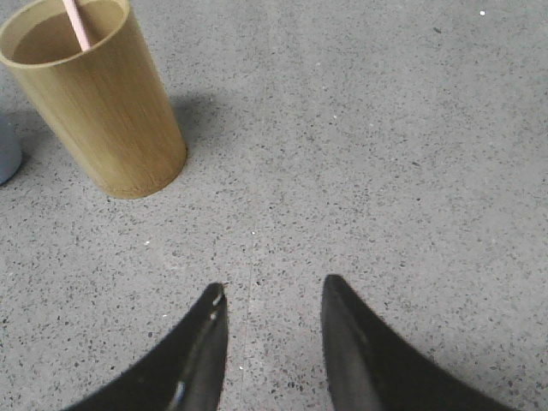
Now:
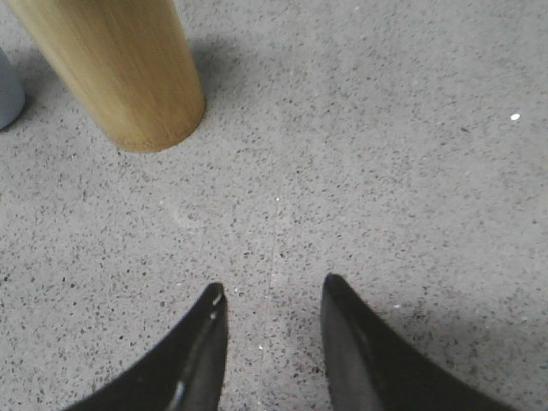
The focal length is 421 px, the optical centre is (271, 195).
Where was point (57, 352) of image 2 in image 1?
[53, 385]
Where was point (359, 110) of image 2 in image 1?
[323, 151]
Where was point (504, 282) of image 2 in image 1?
[456, 295]
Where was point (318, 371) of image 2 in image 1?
[293, 385]
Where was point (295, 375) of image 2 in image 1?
[273, 391]
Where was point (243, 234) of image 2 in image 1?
[223, 266]
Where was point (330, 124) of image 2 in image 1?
[298, 164]
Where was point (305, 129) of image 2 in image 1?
[276, 170]
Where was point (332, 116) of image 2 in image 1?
[300, 158]
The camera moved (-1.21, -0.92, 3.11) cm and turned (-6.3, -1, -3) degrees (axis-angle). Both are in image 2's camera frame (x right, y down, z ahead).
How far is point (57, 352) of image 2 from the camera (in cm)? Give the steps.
Same point in image 1: (53, 385)
Lens distortion: small
With the camera's turn undone = (53, 385) rotated by (6.3, 1, 3) degrees = (63, 320)
Parallax in y = 320 - 352 = -32 px
Pixels from centre = 320 - 195 = 125 px
Depth = (focal length * move down - pixels from centre * move ahead) / parallax = (421 * (-0.92) - 125 * 3.11) / (-32) = (-387.32 - 388.75) / (-32) = -776.07 / (-32) = 24.3 cm
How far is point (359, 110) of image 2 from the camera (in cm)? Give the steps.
Same point in image 1: (323, 151)
Lens distortion: small
With the camera's turn undone = (323, 151) rotated by (6.3, 1, 3) degrees = (335, 106)
Parallax in x = 335 - 359 = -24 px
Pixels from centre = 335 - 271 = 64 px
Depth = (focal length * move right - pixels from centre * move ahead) / parallax = (421 * (-1.21) - 64 * 3.11) / (-24) = (-509.41 - 199.04) / (-24) = -708.45 / (-24) = 29.5 cm
